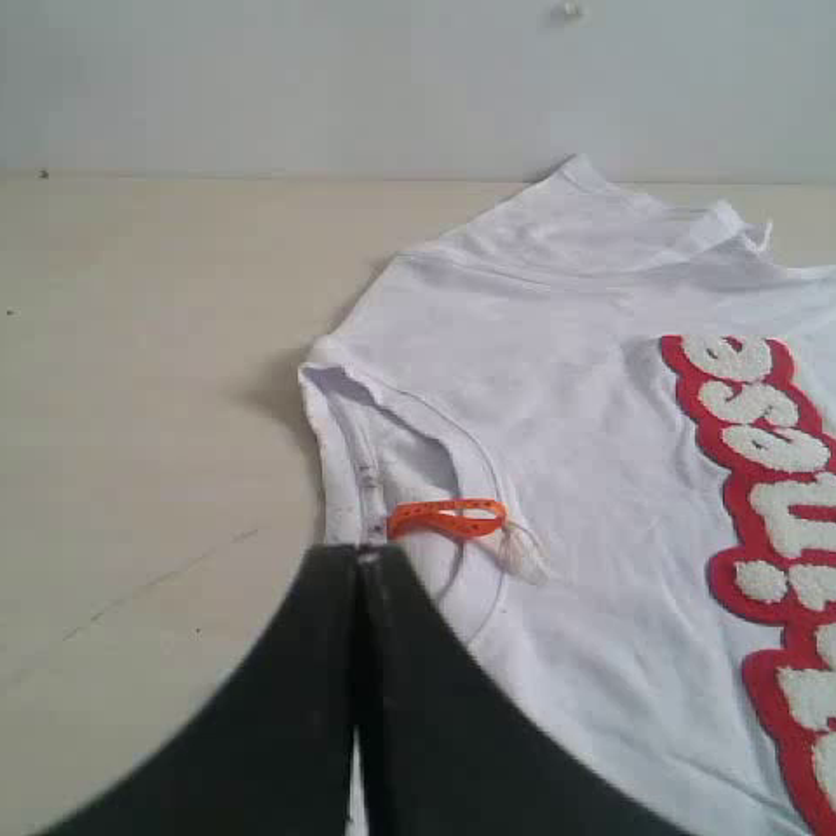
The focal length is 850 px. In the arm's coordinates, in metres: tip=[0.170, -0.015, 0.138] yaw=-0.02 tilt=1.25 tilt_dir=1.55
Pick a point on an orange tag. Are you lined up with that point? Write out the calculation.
Orange tag: pixel (446, 519)
Where the gripper would land, going straight down: below the picture
Error right in the picture: about 0.040 m
Error up in the picture: about 0.168 m
Picture right, in the arm's axes = (cos(yaw), sin(yaw)) = (cos(-0.02), sin(-0.02)) = (1.000, -0.020)
Picture up, in the arm's axes = (-sin(yaw), cos(yaw)) = (0.020, 1.000)
Move = error right * picture right + error up * picture up = 0.040 * (1.000, -0.020) + 0.168 * (0.020, 1.000) = (0.043, 0.167) m
Goal = tip + move = (0.170, -0.015) + (0.043, 0.167) = (0.213, 0.152) m
Length of the move = sqrt(0.043^2 + 0.167^2) = 0.172 m
Lined up (within 0.02 m)? 0.172 >= 0.02, so no
